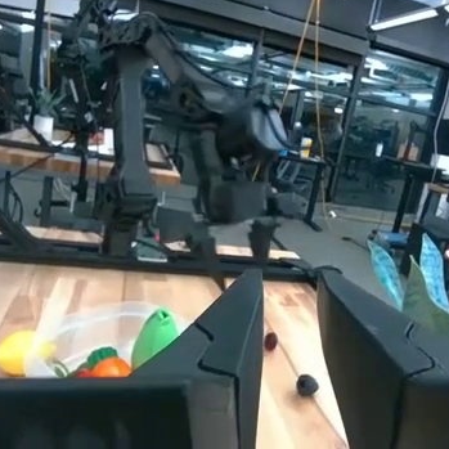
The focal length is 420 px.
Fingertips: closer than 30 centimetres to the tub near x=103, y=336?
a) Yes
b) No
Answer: b
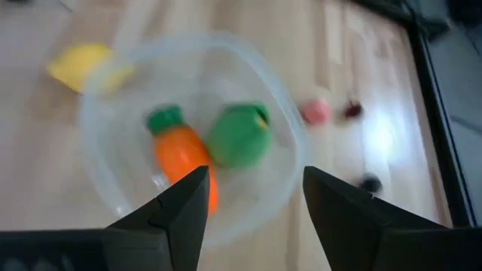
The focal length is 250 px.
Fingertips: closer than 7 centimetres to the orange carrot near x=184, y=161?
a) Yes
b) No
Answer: b
